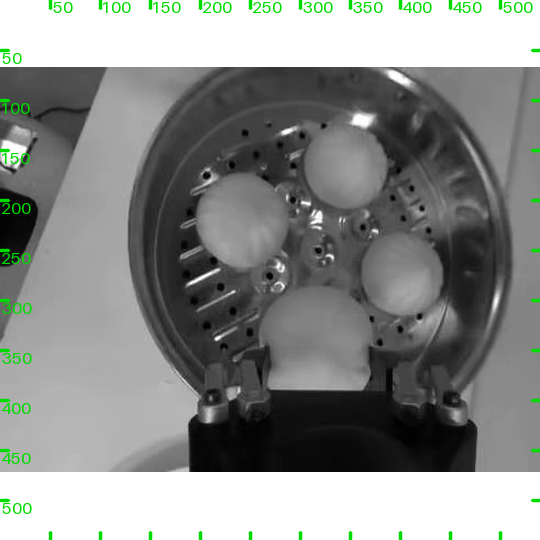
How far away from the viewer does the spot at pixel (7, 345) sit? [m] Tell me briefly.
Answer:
0.418 metres or so.
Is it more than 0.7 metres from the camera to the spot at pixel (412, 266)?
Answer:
no
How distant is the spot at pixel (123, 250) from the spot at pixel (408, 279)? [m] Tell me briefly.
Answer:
It comes to 0.327 metres.
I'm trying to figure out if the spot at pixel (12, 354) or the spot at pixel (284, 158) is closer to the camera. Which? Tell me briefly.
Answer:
The spot at pixel (284, 158) is nearer.
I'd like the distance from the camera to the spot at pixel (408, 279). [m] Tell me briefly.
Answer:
0.290 metres, roughly.
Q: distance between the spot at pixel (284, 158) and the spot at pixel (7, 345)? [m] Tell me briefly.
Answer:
Looks like 0.363 metres.
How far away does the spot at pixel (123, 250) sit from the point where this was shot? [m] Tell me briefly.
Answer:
Close to 0.444 metres.
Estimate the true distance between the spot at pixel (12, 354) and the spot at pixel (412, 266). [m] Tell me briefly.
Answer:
The distance is about 0.428 metres.
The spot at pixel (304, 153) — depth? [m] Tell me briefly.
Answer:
Around 0.331 metres.
